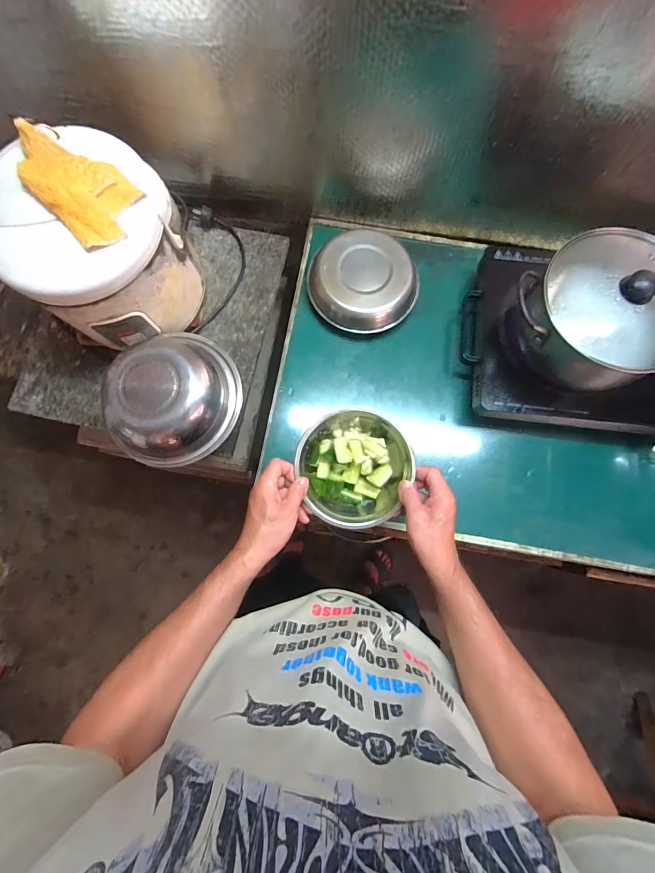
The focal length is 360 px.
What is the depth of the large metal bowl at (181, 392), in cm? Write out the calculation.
Endpoints: (101, 400), (243, 400)
True size ≈ 22.8 cm
Apparent size = 243 − 101 = 142 px
Distance from the camera = focal length × true size ÷ apparent size = 360 × 22.8 ÷ 142 = 57.8 cm
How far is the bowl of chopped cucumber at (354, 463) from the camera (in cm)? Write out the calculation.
Endpoints: (354, 410), (354, 532)
True size ≈ 17.7 cm
Apparent size = 532 − 410 = 122 px
Distance from the camera = focal length × true size ÷ apparent size = 360 × 17.7 ÷ 122 = 52.2 cm
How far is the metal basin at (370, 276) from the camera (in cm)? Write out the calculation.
Endpoints: (307, 282), (418, 282)
True size ≈ 20.8 cm
Apparent size = 418 − 307 = 111 px
Distance from the camera = focal length × true size ÷ apparent size = 360 × 20.8 ÷ 111 = 67.5 cm
